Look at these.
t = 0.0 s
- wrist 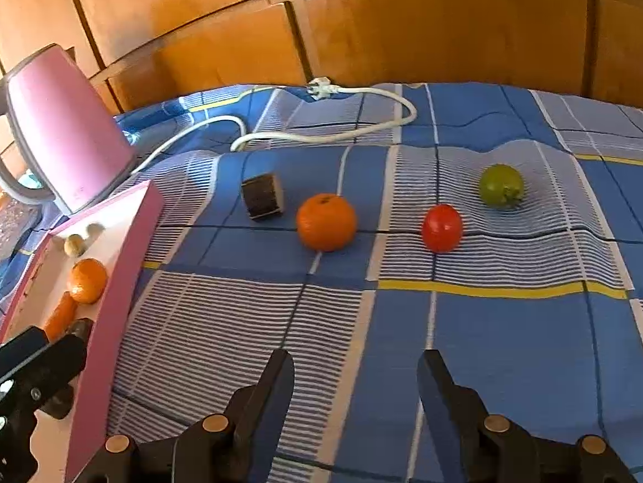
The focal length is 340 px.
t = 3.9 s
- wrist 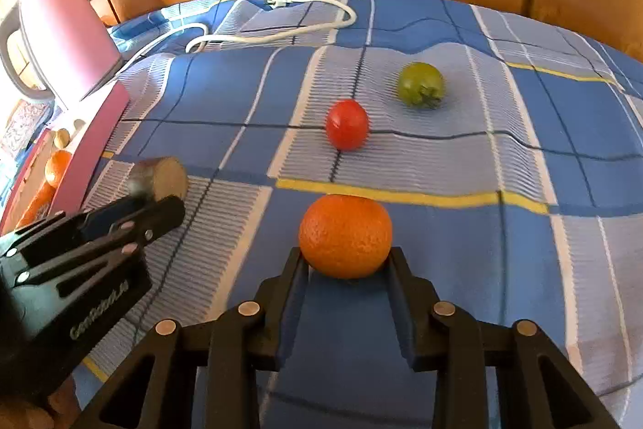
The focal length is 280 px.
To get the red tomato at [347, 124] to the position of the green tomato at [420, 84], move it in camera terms 4.7 cm to the right, 3.0 cm up and 1.4 cm forward.
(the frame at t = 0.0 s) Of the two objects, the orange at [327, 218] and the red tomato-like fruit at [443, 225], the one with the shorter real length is the red tomato-like fruit.
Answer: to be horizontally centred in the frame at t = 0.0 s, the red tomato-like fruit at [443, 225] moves left.
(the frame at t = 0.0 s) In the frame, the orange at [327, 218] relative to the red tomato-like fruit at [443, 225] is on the left.
